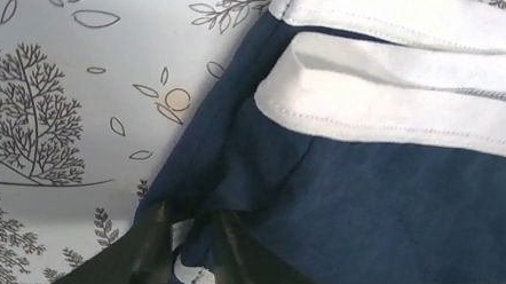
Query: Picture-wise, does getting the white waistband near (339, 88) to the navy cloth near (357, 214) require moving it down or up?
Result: Down
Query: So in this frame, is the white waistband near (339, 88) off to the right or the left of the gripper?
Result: Right
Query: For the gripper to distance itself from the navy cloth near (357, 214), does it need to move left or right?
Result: Left
